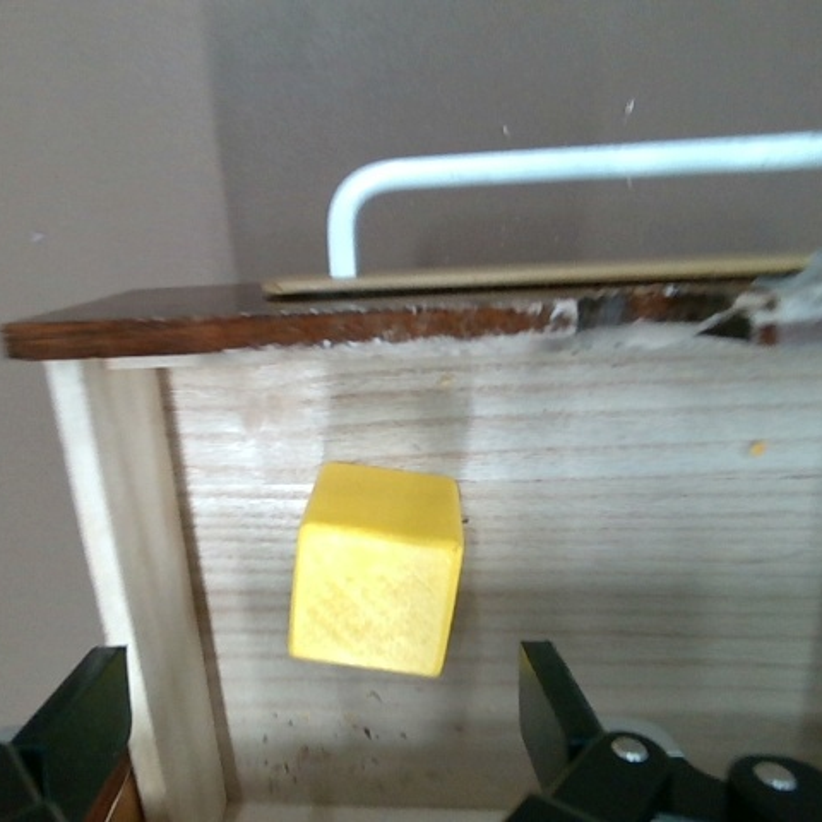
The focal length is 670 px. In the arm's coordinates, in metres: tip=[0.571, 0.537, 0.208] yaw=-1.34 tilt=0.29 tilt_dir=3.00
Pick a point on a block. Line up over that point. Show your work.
Block: at (375, 571)
Going straight down, the gripper lands at: (348, 550)
Offset right in the picture ≈ 0.009 m
Offset up in the picture ≈ -0.007 m
Picture right, in the arm's axes = (cos(yaw), sin(yaw)) = (cos(-1.34), sin(-1.34)) = (0.229, -0.973)
Picture up, in the arm's axes = (-sin(yaw), cos(yaw)) = (0.973, 0.229)
Move = offset right * picture right + offset up * picture up = 0.009 * (0.229, -0.973) + (-0.007) * (0.973, 0.229) = (-0.005, -0.010) m
New position = tip + move = (0.571, 0.537) + (-0.005, -0.010) = (0.566, 0.527) m
Distance to move = sqrt((-0.005)^2 + (-0.010)^2) = 0.011 m
Lined up already (within 0.02 m)? 0.011 < 0.02, so yes
